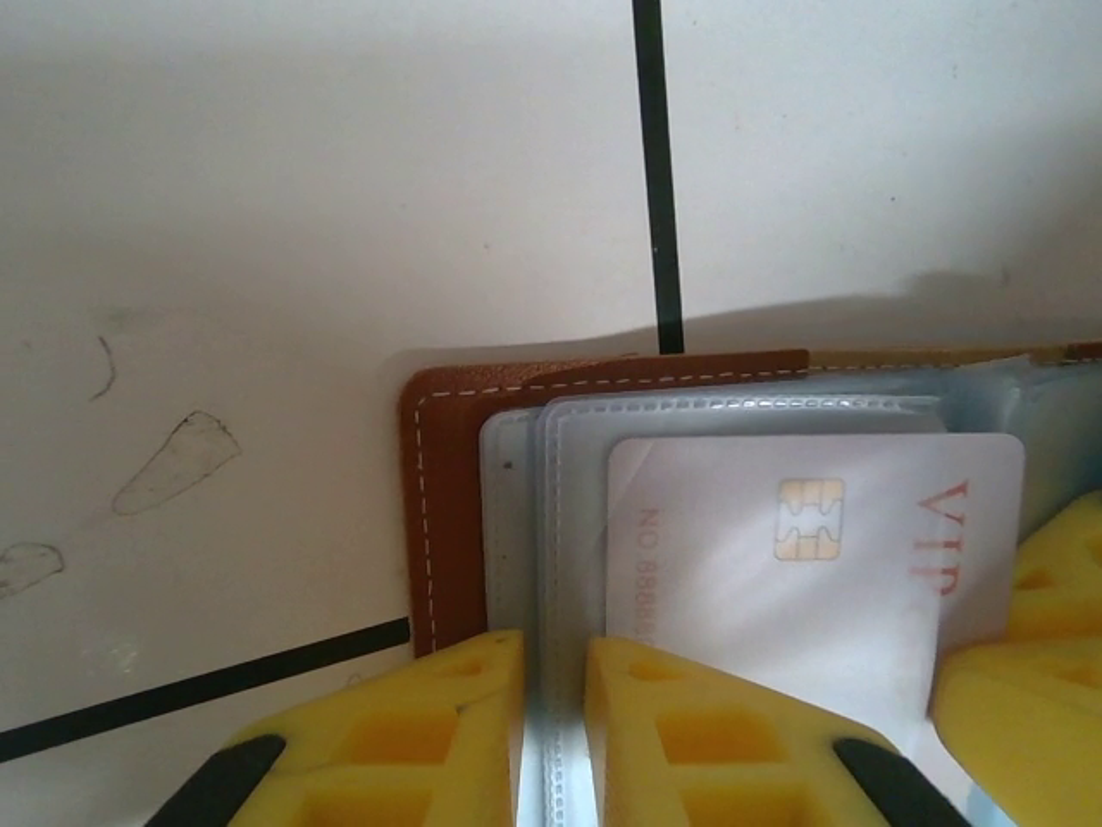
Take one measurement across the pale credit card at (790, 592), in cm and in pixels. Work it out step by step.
Real span ≈ 5.8 cm
Edges: (606, 592), (1009, 592)
Apparent span = 1009 − 606 = 403 px
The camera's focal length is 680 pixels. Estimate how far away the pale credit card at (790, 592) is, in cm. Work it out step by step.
Distance = focal length × real span / apparent span = 680 × 5.8 / 403 = 9.8 cm
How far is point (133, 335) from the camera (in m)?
0.074
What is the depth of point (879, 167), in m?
0.101
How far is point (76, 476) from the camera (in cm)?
7.6
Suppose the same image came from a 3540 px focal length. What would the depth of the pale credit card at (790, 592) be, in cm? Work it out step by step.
Distance = focal length × real span / apparent span = 3540 × 5.8 / 403 = 50.9 cm
